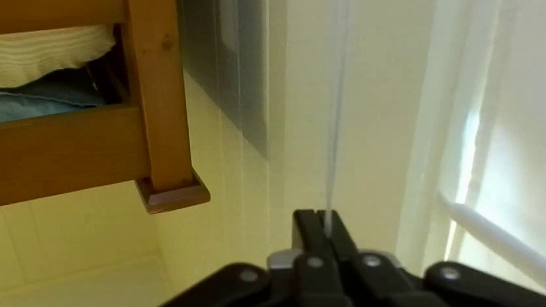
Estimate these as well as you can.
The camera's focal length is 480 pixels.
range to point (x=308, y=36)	32.5 cm
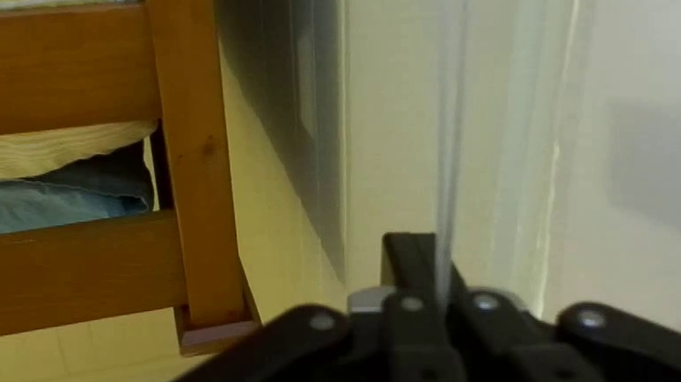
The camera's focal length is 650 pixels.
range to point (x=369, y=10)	31.6 cm
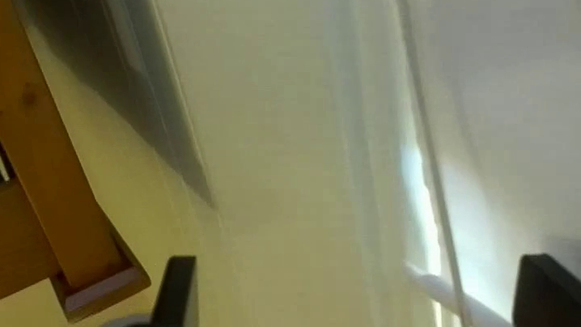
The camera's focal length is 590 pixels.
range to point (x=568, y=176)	14.2 cm
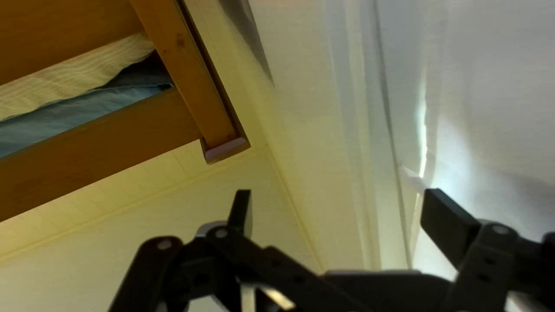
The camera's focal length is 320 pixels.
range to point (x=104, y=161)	40.7 cm
